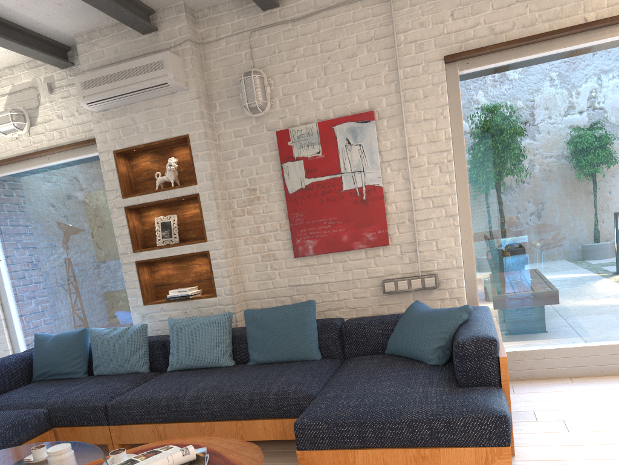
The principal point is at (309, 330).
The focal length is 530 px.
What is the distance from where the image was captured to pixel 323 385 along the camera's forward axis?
10.6 feet

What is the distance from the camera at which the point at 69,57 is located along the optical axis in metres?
4.32

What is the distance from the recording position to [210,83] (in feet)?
13.3

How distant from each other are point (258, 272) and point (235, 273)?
186 mm

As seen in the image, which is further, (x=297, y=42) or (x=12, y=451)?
(x=297, y=42)

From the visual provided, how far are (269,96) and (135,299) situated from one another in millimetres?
1948

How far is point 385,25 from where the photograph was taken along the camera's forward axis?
362 centimetres

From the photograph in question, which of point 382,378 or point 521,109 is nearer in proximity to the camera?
point 382,378

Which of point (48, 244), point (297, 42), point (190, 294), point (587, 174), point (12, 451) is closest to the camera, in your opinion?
point (12, 451)

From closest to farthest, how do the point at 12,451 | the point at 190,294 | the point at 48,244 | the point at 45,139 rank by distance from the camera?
1. the point at 12,451
2. the point at 190,294
3. the point at 45,139
4. the point at 48,244

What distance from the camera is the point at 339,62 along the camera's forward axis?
3.75 meters

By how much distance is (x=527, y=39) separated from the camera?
133 inches

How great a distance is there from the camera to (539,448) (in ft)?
9.10

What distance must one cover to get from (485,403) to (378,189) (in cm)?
200

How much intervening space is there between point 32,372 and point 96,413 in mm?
1278

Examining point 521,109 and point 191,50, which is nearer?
point 521,109

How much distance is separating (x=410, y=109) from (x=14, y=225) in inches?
147

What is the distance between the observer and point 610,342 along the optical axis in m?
3.73

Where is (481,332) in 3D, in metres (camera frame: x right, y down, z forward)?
(0.90, 0.01, 2.77)

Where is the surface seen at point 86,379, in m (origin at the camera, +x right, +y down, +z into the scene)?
(-1.74, 0.38, 4.11)

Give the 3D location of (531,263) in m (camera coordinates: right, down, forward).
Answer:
(1.59, -0.48, 3.77)

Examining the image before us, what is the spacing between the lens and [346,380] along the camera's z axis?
303 cm

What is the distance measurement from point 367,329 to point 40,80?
3.48 metres
